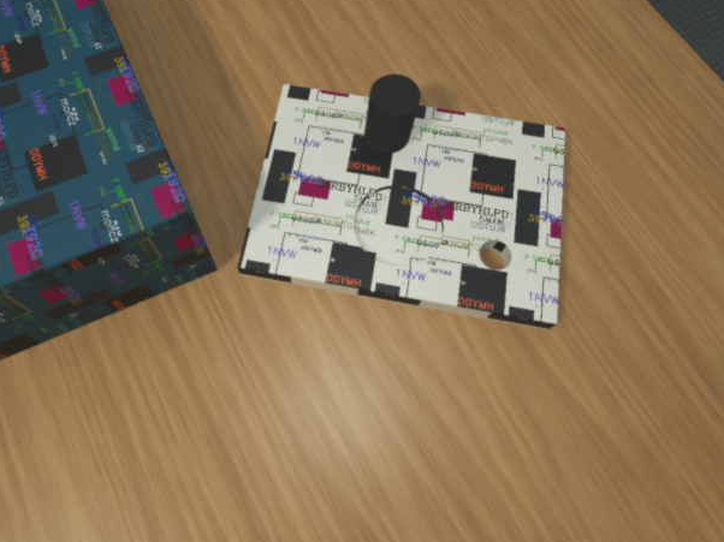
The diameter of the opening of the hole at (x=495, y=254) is 0.7 inches.
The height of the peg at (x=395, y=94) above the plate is 1.4 inches.
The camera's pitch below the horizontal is 69 deg.
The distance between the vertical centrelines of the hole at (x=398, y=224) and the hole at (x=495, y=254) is 2.2 inches.
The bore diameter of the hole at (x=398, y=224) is 2.0 inches.
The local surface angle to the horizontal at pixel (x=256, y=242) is 0 deg.
